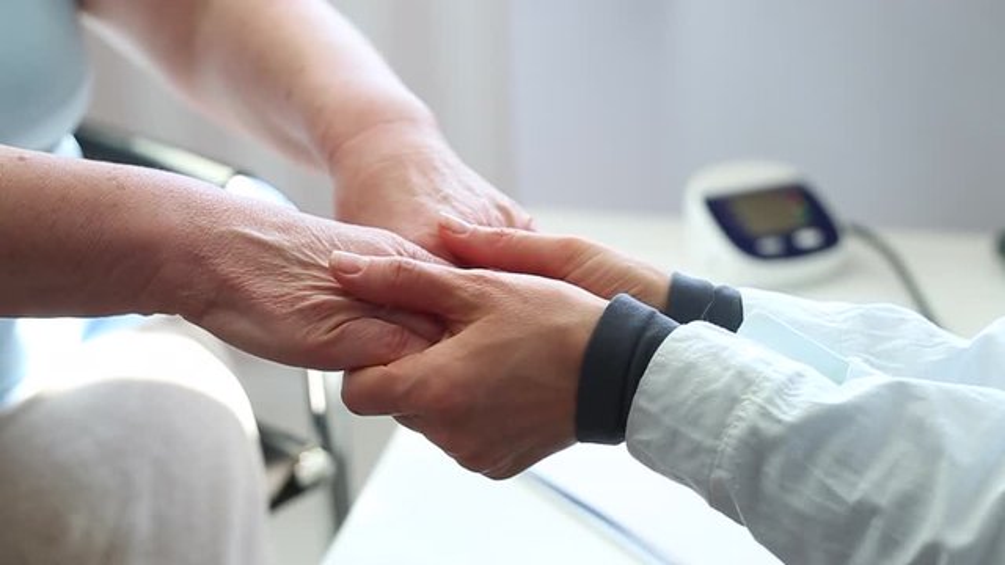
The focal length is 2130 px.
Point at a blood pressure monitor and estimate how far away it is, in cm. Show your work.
Position in the image: (759, 225)
Edge pixels: (685, 198), (844, 255)
Apparent size = √((844 − 685)² + (255 − 198)²) = 169 px
Real size ≈ 12.0 cm
Distance = focal length × real size / apparent size = 2130 × 12.0 / 169 = 151.2 cm
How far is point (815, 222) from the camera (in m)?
1.534
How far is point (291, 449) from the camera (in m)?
1.878
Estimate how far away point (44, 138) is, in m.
1.300
